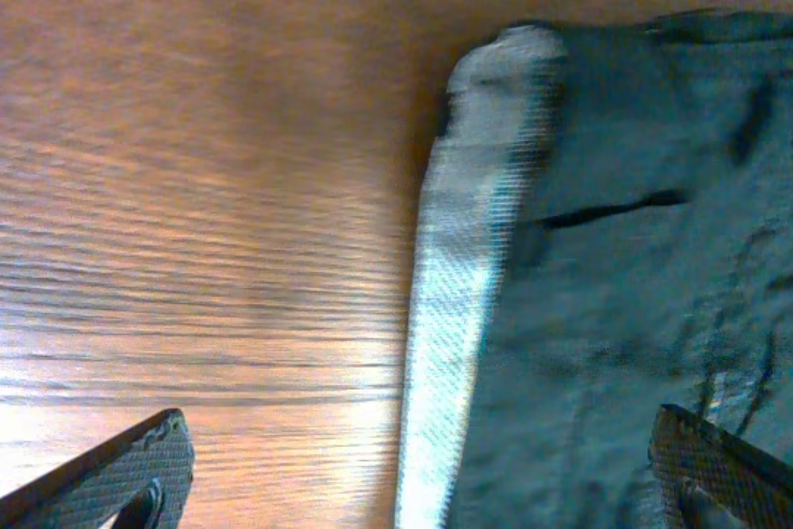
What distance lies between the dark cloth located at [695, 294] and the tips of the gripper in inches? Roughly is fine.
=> 5
